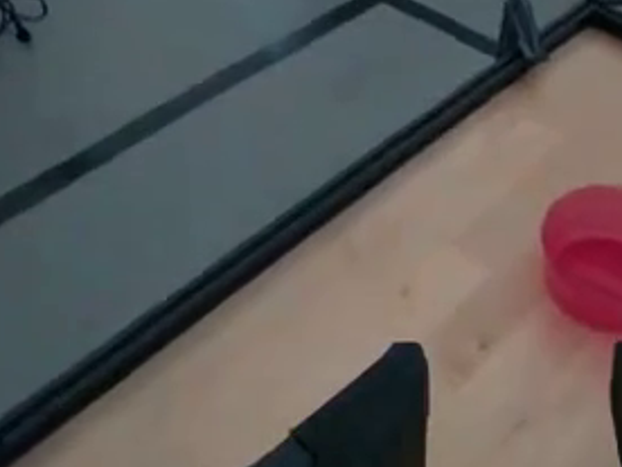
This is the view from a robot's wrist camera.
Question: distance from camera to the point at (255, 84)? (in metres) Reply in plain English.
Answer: Seen from the camera, the point at (255, 84) lies at a depth of 1.900 m.

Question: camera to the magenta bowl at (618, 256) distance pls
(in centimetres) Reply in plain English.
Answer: The range from the camera to the magenta bowl at (618, 256) is 53.8 cm.

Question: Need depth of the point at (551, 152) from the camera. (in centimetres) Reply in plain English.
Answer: The z-distance from the camera to the point at (551, 152) is 62.9 cm.

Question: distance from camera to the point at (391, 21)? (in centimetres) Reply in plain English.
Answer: From the lens, the point at (391, 21) is about 206.6 cm away.

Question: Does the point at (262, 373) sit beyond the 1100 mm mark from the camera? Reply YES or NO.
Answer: NO

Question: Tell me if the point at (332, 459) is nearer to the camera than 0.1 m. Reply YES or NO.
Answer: YES

